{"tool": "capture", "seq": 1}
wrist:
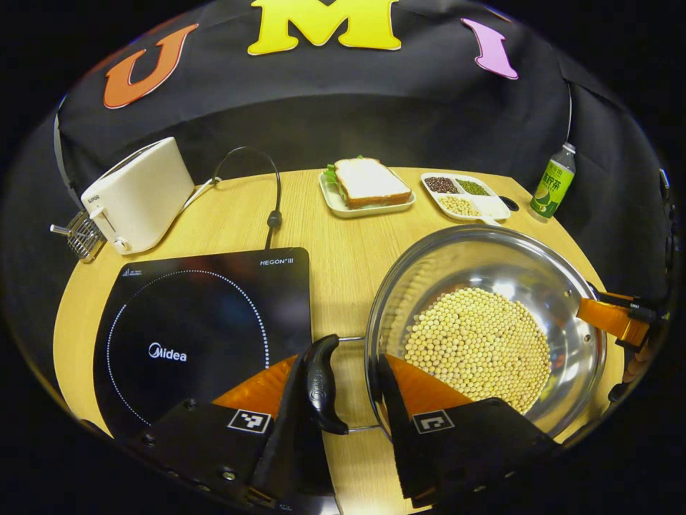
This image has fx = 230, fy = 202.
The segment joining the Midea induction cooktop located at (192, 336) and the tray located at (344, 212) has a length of 27.0 centimeters.
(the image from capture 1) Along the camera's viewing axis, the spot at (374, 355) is 12.9 centimeters out.
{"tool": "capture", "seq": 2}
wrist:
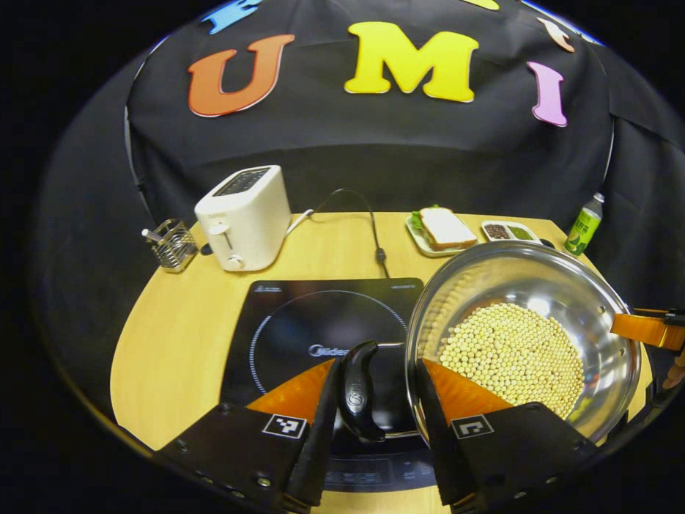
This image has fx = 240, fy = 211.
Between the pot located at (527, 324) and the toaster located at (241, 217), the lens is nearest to the pot.
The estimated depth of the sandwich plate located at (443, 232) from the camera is 46.1 centimeters.
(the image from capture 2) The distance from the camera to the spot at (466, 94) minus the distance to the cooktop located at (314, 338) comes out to 17.9 centimeters.
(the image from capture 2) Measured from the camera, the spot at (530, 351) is 16.2 centimeters away.
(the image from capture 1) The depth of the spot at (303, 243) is 30.7 centimeters.
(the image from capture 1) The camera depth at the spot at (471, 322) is 20.8 centimeters.
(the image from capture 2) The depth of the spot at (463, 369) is 16.8 centimeters.
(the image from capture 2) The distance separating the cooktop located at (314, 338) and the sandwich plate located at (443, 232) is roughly 36.1 centimeters.
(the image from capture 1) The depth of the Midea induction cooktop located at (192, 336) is 15.2 centimeters.
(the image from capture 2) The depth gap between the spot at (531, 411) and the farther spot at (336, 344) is 20.6 centimeters.
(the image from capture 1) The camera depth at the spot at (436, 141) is 53.8 centimeters.
